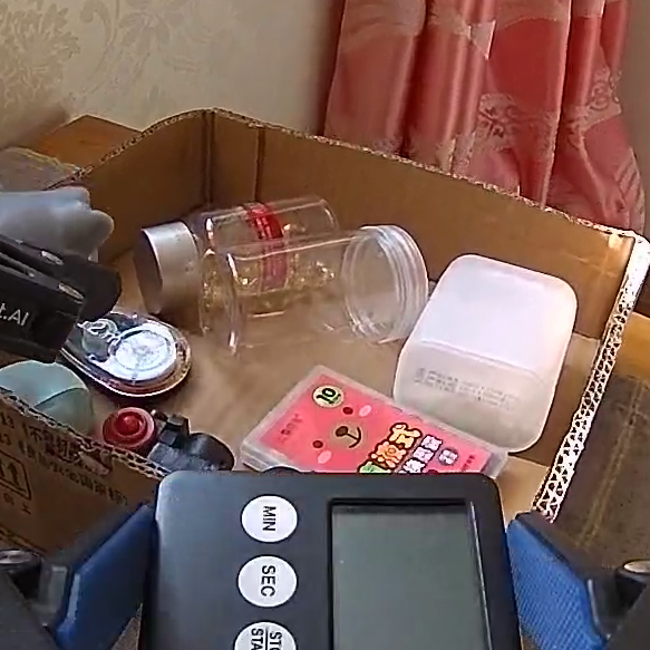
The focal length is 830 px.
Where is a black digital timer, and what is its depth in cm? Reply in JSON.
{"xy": [318, 599], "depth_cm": 12.0}
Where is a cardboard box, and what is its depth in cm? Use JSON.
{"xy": [34, 478], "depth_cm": 25.8}
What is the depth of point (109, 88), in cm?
64.6
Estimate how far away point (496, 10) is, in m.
0.966
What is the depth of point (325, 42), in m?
0.942
